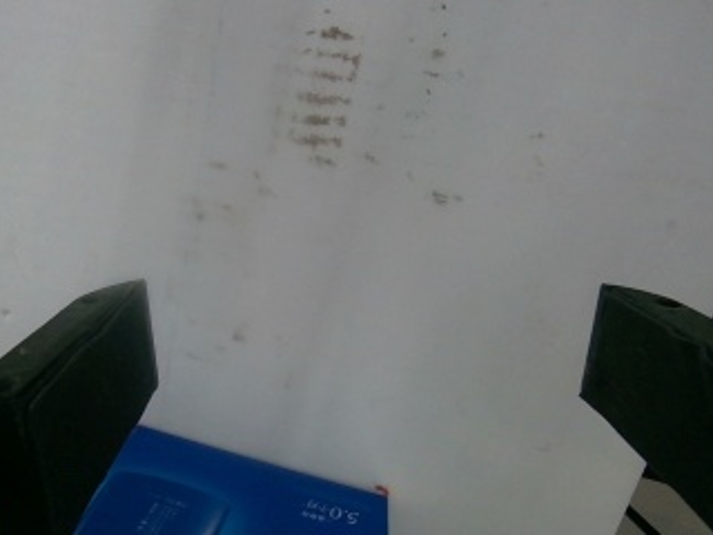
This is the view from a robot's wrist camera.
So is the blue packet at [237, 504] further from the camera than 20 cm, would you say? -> yep
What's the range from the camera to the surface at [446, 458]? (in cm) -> 30.5
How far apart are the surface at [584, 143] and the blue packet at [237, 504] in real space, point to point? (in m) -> 0.273
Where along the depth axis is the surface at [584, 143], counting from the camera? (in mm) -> 265
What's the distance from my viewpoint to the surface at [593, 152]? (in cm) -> 26.6
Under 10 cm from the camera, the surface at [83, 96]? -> nope
